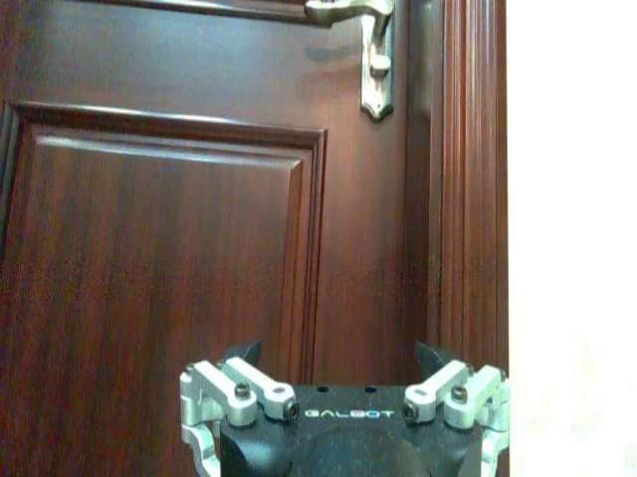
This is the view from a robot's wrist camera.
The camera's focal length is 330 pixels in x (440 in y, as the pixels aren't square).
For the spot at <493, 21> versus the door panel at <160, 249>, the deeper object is the door panel at <160, 249>.
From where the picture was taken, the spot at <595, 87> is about 0.356 m away.
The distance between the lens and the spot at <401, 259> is 0.418 m.
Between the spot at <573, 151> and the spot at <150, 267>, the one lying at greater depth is the spot at <150, 267>.
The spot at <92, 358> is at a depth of 0.398 m.
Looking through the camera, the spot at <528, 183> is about 0.344 m away.
